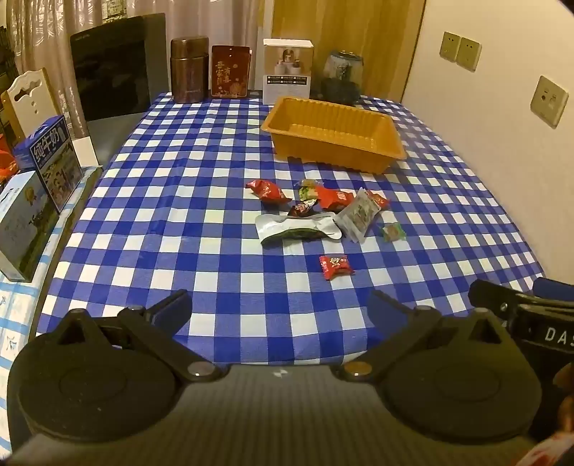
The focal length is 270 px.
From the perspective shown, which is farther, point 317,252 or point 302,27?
point 302,27

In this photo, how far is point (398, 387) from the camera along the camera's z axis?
50 millimetres

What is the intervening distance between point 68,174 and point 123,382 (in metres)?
1.04

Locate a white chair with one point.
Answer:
[31, 93]

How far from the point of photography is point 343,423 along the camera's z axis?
42mm

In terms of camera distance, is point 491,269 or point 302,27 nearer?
point 491,269

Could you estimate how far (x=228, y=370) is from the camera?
61 millimetres

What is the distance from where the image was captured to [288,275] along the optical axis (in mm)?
327

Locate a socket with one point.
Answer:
(549, 101)

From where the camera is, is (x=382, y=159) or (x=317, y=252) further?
(x=382, y=159)

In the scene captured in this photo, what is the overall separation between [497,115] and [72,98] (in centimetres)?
207.6

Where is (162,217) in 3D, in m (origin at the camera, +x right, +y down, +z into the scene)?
(-0.175, -0.014, 0.372)

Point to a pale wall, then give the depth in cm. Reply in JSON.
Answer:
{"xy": [484, 108], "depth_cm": 49.1}

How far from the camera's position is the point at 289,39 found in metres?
0.63

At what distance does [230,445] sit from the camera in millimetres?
36

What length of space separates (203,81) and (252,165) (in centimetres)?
38.9

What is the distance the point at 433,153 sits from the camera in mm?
612

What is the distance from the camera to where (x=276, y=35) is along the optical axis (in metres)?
0.67

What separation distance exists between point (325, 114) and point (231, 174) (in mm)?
298

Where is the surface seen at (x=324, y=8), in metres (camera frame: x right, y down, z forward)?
(0.136, -0.673, 0.611)

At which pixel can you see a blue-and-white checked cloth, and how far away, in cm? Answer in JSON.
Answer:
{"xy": [215, 251], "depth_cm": 34.2}
